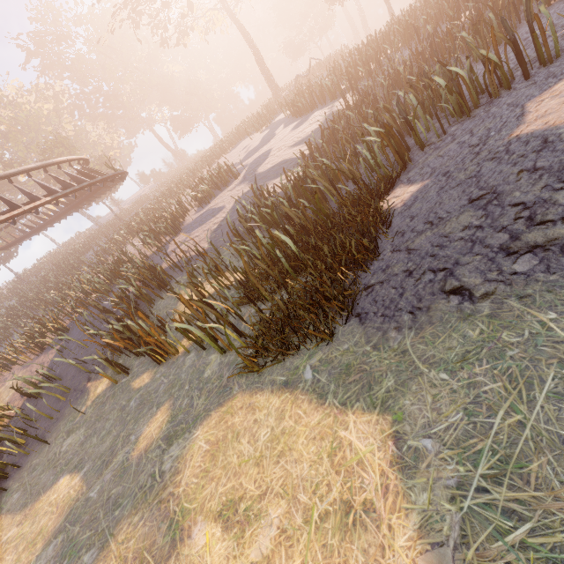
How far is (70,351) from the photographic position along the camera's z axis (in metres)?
10.2

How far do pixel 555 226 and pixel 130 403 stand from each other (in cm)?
761

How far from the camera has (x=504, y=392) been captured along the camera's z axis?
1.83m

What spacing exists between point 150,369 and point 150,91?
2467 inches

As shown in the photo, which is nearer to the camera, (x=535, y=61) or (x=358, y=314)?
(x=358, y=314)

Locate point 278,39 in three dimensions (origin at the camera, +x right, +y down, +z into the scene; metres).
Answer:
(-0.72, -56.28, 65.38)

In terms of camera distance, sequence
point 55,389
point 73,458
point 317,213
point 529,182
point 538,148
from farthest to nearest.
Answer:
point 55,389, point 73,458, point 317,213, point 538,148, point 529,182

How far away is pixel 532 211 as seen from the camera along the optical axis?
2842 millimetres

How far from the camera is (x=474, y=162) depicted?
4340mm

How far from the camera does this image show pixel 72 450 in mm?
6316

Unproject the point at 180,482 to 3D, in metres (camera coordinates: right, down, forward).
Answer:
(-1.18, 2.31, 3.26)

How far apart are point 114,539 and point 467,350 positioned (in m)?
4.31

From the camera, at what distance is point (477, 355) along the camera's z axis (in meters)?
2.12

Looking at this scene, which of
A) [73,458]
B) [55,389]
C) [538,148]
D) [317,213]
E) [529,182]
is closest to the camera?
[529,182]

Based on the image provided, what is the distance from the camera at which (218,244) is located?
34.2ft

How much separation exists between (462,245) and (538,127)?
2.46 metres

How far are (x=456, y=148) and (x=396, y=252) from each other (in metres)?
2.88

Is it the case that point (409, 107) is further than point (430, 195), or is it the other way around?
point (409, 107)

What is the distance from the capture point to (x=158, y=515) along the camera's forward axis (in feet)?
10.1

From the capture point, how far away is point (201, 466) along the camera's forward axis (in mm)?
3223

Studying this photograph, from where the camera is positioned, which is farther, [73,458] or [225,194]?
[225,194]

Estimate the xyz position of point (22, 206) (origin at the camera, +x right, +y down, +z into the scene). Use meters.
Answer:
(-10.66, -3.10, 11.59)

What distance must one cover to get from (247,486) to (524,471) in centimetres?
214
